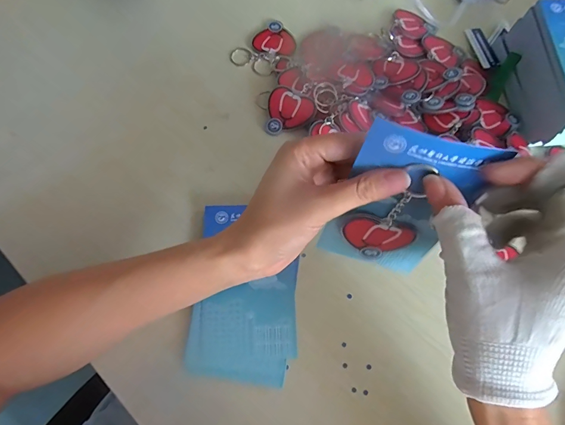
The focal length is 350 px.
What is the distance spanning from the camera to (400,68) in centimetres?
39.0

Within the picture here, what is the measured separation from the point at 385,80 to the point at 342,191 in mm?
231

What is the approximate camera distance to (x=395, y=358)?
0.297m

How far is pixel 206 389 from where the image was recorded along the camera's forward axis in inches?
11.09

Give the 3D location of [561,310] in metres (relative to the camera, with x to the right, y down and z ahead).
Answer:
(0.132, 0.046, 0.166)

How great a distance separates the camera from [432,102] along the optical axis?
36.8 centimetres

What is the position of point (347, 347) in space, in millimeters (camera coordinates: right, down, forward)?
(56, 116, 304)

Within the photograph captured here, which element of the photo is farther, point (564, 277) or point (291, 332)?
point (291, 332)

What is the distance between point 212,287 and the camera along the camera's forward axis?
241 millimetres

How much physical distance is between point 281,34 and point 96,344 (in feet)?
1.216

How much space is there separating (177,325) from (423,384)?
20.8cm

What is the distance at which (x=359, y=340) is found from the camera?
30.5 centimetres

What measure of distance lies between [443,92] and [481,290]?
0.265m

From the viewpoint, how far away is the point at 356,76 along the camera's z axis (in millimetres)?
376

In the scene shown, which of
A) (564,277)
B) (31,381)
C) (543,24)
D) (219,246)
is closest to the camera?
(564,277)

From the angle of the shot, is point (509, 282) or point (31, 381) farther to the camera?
point (31, 381)

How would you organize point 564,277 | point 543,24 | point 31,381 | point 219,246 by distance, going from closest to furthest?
point 564,277 → point 219,246 → point 31,381 → point 543,24

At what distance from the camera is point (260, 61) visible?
0.401 meters

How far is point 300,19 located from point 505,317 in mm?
390

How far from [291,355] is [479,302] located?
0.162 m

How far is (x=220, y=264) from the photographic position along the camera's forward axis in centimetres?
22.5

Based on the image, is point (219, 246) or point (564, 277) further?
point (219, 246)

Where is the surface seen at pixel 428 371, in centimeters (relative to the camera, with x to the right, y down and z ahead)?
(12.0, 13.0, 28.9)
